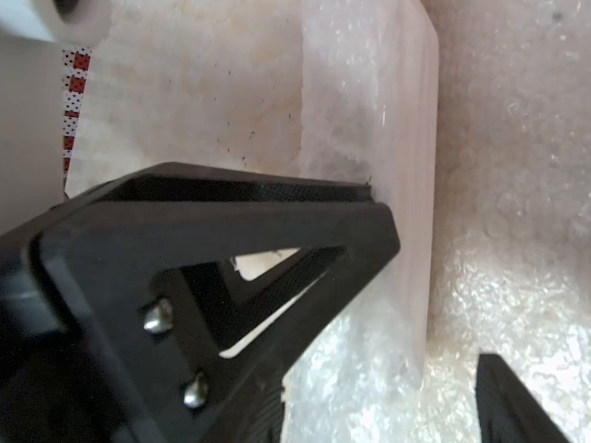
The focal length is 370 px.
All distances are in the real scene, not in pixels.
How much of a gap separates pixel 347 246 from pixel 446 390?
0.109 metres

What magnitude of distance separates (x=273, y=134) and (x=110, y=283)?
18.5 centimetres

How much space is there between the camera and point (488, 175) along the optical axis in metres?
0.158

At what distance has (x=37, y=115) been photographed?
115 mm

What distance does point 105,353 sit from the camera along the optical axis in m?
0.098

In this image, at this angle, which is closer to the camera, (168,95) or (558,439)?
(558,439)

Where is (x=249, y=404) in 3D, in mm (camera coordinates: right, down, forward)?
(-8, 35, 85)

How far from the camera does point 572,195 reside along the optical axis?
13.3 cm

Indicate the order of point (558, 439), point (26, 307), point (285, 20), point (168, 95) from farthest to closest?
point (168, 95) → point (285, 20) → point (26, 307) → point (558, 439)

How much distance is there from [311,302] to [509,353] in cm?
10.2

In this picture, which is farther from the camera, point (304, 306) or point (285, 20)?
point (285, 20)

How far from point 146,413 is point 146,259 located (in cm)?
3.5

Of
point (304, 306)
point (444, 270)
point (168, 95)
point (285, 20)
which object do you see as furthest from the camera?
point (168, 95)

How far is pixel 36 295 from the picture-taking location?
3.60 inches

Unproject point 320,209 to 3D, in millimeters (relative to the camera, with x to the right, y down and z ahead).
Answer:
(8, -4, 110)

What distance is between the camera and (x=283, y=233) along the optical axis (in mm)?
107

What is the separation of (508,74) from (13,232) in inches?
7.03

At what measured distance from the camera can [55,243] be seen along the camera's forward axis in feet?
0.299

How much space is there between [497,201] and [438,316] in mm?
61

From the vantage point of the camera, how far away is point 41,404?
94 millimetres

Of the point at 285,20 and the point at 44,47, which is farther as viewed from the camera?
the point at 285,20

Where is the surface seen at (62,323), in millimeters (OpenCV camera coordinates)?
(-48, 20, 95)

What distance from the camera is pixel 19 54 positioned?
0.345 feet
